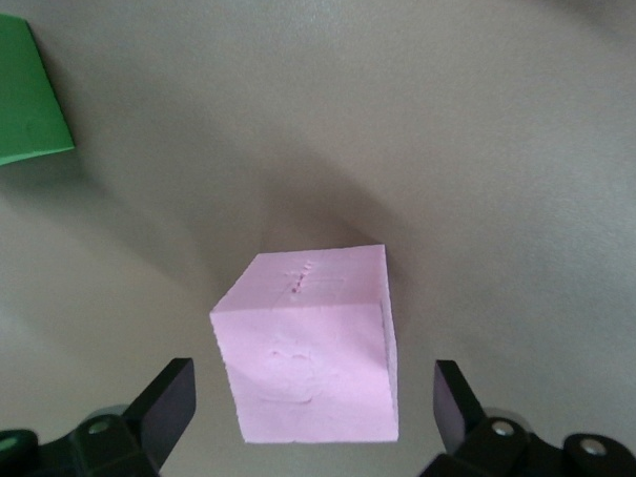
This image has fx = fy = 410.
Operator: Estimate the camera's range to the green block at pixel (34, 129). (in inches) Use a full sentence.
Robot: The distance between the lens and the green block at pixel (34, 129) is 7 inches.
Operator: Looking at the gripper, is the green block at pixel (34, 129) off to its left or its right? Use a full sentence.
Robot: To bring the tool in line with the green block at pixel (34, 129), nudge it left.
Operator: how do i move the hand so it points straight at the pink block at pixel (305, 334), left/right and up/down
(in inches) Use a full sentence.
Robot: To point right at the pink block at pixel (305, 334), I need to shift 0 inches left and 1 inch up.
